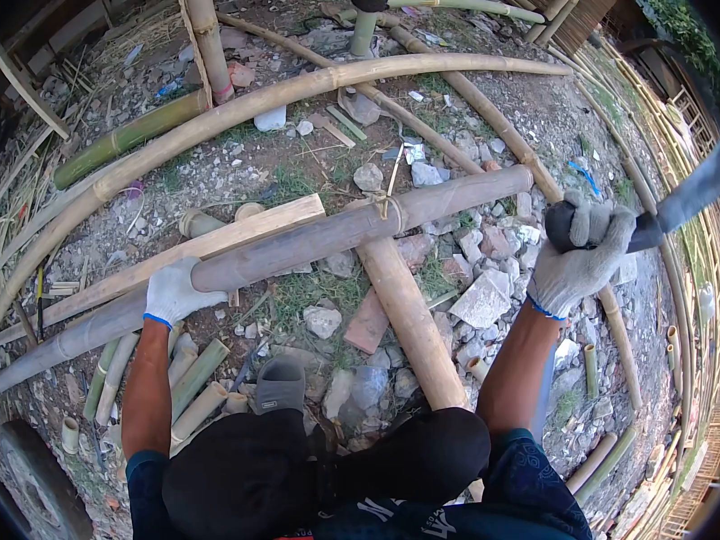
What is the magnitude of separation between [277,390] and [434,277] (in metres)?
0.45

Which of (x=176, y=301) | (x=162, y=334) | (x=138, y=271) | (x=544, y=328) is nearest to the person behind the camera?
(x=544, y=328)

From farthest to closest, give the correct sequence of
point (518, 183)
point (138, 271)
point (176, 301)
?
point (518, 183) > point (138, 271) > point (176, 301)

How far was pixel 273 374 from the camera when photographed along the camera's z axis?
536 mm

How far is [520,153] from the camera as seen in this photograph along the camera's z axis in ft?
2.37

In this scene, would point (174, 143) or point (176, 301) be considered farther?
point (174, 143)

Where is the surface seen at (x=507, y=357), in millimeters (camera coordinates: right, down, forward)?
(186, 112, 303)

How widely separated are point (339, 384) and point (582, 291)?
0.52 meters

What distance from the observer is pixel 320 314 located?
0.59 m

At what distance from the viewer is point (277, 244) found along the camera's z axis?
1.548 feet

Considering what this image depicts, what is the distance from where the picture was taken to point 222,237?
509mm

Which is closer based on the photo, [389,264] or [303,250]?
[303,250]

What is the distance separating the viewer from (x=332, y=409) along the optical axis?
0.57 meters

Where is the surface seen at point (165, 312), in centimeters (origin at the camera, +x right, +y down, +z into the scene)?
(-31.9, 7.1, 37.1)

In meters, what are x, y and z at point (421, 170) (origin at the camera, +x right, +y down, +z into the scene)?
(0.165, -0.267, 0.698)

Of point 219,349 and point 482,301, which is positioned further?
point 482,301

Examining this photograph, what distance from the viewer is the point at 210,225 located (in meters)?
0.55

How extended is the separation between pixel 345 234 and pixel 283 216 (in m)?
0.13

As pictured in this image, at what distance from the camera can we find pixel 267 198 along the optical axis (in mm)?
631

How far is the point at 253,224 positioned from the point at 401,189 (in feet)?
1.32

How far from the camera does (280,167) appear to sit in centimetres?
63.9

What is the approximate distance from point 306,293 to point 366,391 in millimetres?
270

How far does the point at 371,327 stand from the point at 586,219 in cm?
49.2
